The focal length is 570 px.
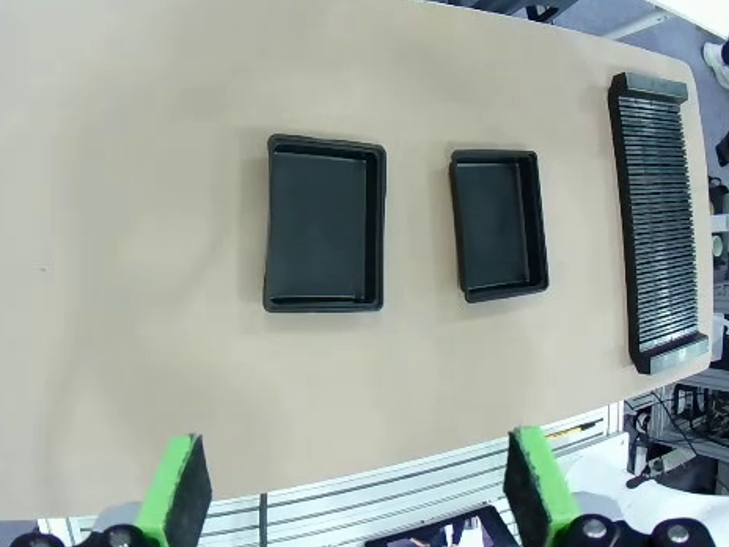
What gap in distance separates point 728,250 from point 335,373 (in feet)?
8.192

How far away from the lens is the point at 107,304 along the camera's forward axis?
1.803ft

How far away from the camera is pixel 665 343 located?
33.98 inches

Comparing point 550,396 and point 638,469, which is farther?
point 638,469

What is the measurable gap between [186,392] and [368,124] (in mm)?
372

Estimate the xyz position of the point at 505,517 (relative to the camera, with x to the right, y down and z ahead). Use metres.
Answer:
(0.252, 0.437, 0.930)

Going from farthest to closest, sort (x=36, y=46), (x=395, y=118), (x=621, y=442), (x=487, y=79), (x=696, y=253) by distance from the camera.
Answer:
(x=621, y=442) > (x=696, y=253) > (x=487, y=79) > (x=395, y=118) > (x=36, y=46)

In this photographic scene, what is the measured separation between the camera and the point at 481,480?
91.3 cm

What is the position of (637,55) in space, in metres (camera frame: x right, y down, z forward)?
(0.475, -0.376, 0.857)

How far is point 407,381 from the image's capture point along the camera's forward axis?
27.28 inches

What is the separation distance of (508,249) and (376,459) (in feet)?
1.069

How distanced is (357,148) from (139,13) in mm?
293

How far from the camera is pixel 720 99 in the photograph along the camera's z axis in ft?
7.908

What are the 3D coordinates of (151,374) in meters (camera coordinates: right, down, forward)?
(-0.226, 0.108, 0.569)

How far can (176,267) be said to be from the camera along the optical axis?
578 millimetres

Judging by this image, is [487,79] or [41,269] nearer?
[41,269]

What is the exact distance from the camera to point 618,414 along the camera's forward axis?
3.422ft

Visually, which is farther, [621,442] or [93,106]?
[621,442]

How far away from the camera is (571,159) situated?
2.600 ft

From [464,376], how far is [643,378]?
37.9cm

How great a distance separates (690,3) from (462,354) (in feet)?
2.927

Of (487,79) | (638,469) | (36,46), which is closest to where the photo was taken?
(36,46)

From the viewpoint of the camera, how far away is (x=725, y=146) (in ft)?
7.829
